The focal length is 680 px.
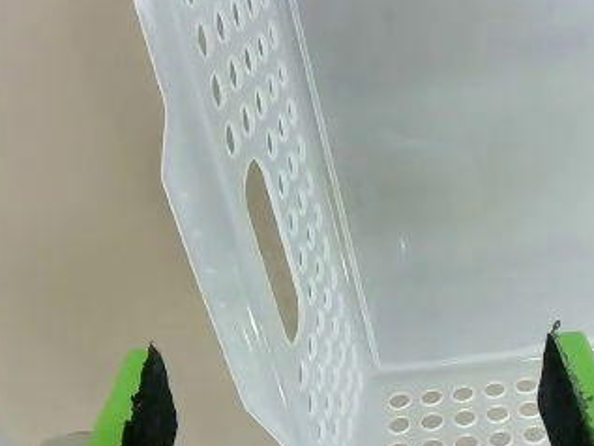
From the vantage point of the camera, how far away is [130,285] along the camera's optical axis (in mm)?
259

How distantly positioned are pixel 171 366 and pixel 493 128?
0.528ft

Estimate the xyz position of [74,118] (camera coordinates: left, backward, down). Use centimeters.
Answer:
(7.8, -22.7, -3.5)

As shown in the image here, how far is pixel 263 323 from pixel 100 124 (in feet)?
0.334

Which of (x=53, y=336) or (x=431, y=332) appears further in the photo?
(x=53, y=336)

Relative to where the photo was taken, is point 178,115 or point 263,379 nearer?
point 178,115

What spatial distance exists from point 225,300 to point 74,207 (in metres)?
0.109

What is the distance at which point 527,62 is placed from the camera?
19.3 cm

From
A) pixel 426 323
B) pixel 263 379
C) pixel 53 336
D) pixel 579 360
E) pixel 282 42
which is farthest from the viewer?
pixel 53 336

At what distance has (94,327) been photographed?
0.896ft

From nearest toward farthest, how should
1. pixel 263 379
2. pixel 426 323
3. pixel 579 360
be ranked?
pixel 579 360
pixel 263 379
pixel 426 323

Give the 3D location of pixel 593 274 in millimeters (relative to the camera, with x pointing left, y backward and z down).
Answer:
(-104, -226, 20)

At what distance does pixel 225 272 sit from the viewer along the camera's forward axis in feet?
0.520

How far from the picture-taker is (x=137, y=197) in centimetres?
23.9

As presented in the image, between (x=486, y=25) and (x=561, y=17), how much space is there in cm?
2.3

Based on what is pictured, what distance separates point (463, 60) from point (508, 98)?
0.061 feet

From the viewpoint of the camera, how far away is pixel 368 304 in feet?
0.805

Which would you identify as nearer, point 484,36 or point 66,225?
point 484,36

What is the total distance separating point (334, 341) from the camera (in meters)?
0.222

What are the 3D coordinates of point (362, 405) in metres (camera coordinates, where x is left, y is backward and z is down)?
(-0.024, -0.248, 0.068)

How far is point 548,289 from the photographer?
9.11 inches

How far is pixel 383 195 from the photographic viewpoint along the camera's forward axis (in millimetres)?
222

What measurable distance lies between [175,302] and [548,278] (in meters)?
0.139
